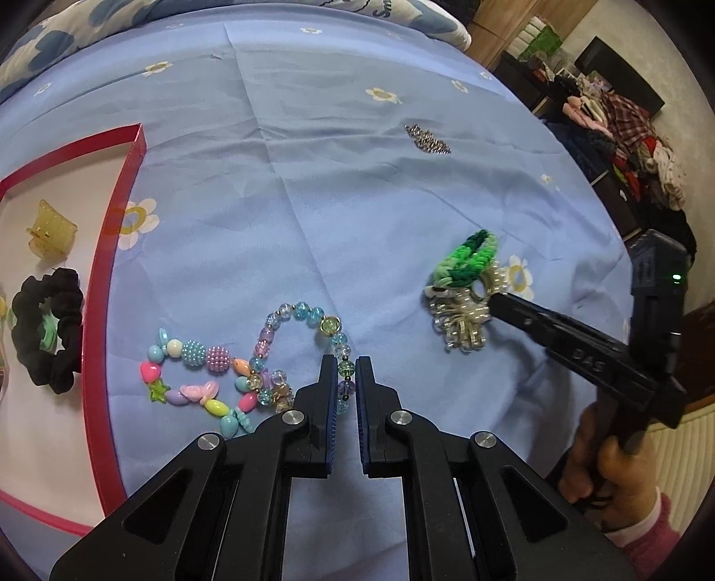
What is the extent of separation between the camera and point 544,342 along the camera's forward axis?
0.138 metres

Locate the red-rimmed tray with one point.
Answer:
(101,268)

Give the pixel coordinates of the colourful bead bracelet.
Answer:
(250, 371)

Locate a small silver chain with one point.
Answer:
(427, 139)

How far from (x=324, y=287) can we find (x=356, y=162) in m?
0.128

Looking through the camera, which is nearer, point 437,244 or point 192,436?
point 192,436

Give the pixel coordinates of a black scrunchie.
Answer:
(47, 331)

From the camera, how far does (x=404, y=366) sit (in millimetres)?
158

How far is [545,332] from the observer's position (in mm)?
140

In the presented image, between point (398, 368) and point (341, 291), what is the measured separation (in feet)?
0.189

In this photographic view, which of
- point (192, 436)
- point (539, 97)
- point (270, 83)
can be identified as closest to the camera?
point (192, 436)

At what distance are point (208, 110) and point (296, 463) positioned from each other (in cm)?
29.5

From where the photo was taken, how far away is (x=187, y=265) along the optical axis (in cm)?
14.6

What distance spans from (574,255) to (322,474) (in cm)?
39.8

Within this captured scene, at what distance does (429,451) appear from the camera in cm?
6.2

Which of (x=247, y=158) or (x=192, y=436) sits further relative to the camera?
(x=247, y=158)

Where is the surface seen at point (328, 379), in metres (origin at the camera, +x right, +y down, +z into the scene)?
(-0.006, 0.031, 0.098)

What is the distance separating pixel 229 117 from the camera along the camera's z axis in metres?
0.207

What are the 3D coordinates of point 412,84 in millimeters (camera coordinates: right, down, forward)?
(114, -353, 356)

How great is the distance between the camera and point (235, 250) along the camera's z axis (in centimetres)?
15.9

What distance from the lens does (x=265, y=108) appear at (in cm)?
22.4
